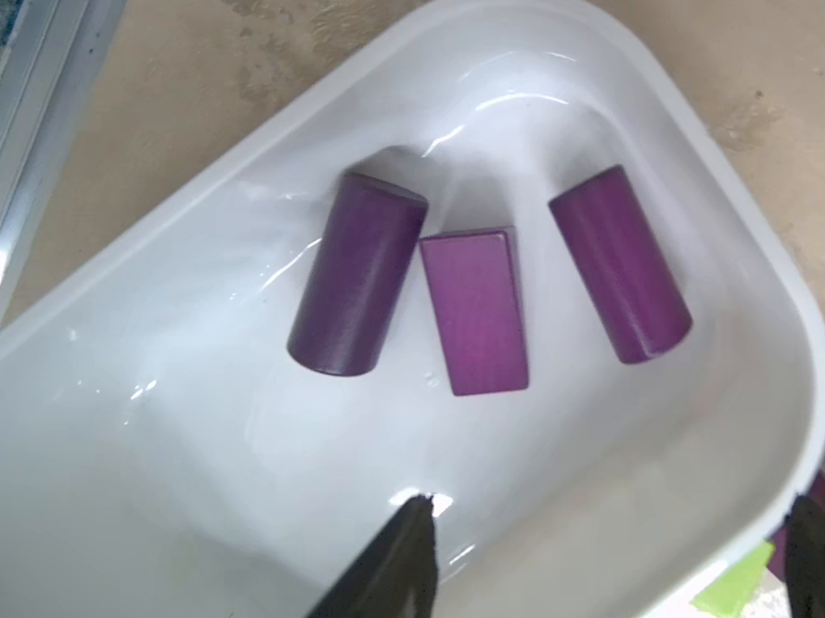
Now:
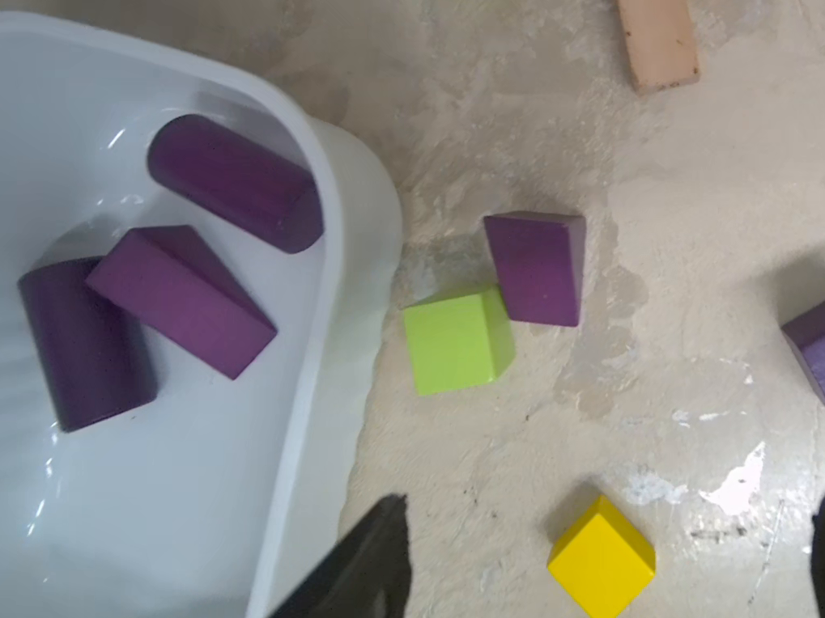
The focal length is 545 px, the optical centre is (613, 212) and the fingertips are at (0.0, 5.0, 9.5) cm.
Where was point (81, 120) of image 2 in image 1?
[506, 62]
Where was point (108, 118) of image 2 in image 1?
[517, 72]
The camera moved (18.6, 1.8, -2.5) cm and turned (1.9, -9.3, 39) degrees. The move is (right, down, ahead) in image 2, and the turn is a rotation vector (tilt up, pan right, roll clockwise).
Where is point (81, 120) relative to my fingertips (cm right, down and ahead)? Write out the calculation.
In image 1: (506, 62)
Lens distortion: small
Corrected for the turn = (506, 62) rotated by (-1.9, 9.3, -39) degrees = (528, 153)
Parallax in x = 528 − 81 = 447 px
Pixels from centre = 528 − 613 = -85 px
Depth = (focal length × move right − pixels from centre × move ahead) ÷ parallax = (545 × 18.6 − (-85) × (-2.5)) ÷ 447 = (10137 − 212.5) ÷ 447 = 9924.5 ÷ 447 = 22.2 cm
Right of the camera ≈ -21.7 cm
Down from the camera ≈ -3.5 cm
Offset = (right, down, depth) − fingertips = (-21.7, -3.5, 22.2) − (0.0, 5.0, 9.5) = (-21.7, -8.5, 12.7) cm
Would closing now pinch that exact spot? no
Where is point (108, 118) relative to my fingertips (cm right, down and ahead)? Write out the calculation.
In image 1: (517, 72)
Lens distortion: small
Corrected for the turn = (517, 72) rotated by (-1.9, 9.3, -39) degrees = (542, 153)
Parallax in x = 542 − 108 = 434 px
Pixels from centre = 542 − 613 = -71 px
Depth = (focal length × move right − pixels from centre × move ahead) ÷ parallax = (545 × 18.6 − (-71) × (-2.5)) ÷ 434 = (10137 − 177.5) ÷ 434 = 9959.5 ÷ 434 = 22.9 cm
Right of the camera ≈ -21.3 cm
Down from the camera ≈ -3.7 cm
Offset = (right, down, depth) − fingertips = (-21.3, -3.7, 22.9) − (0.0, 5.0, 9.5) = (-21.3, -8.7, 13.4) cm
Would closing now pinch that exact spot? no
